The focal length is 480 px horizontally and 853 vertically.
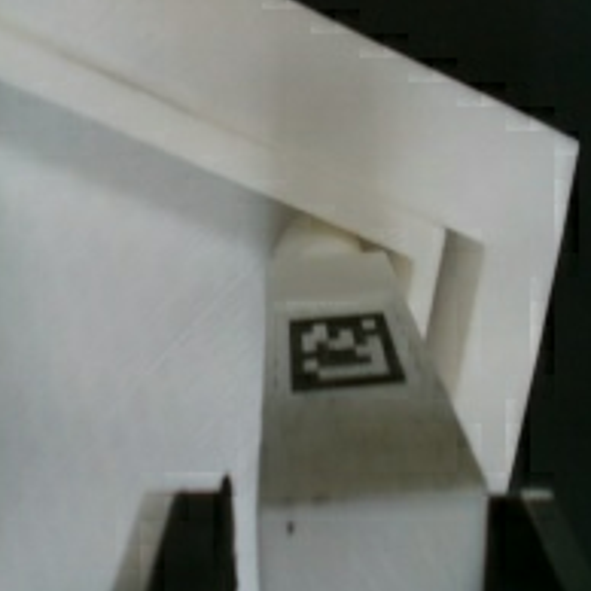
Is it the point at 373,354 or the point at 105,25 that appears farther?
the point at 105,25

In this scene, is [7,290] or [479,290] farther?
[7,290]

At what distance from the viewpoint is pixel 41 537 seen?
0.535 feet

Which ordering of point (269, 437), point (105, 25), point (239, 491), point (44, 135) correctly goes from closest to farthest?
point (269, 437), point (105, 25), point (44, 135), point (239, 491)

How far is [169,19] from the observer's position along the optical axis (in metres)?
0.112

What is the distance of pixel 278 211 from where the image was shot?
14.7cm

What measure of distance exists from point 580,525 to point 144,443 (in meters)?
0.156

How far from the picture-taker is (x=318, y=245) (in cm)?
12.7

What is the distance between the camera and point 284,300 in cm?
10.4

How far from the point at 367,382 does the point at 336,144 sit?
5.2 centimetres

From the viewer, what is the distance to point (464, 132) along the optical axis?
4.71 inches

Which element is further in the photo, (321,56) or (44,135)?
(44,135)

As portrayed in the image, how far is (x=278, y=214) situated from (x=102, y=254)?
0.053 metres

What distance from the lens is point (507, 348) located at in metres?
0.130

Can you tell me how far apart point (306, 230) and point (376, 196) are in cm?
2.1

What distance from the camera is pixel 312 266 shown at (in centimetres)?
11.9

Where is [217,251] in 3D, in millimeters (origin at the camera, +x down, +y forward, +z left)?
(-8, 149, 24)

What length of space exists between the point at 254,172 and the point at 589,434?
13.3 cm

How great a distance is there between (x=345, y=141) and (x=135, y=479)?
0.311 ft

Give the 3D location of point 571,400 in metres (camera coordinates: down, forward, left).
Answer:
(0.021, 0.166, -0.097)

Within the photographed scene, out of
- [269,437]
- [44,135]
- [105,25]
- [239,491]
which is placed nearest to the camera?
[269,437]

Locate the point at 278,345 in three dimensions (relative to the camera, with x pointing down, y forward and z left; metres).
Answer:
(0.005, 0.085, 0.003)

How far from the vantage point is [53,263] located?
14.8cm
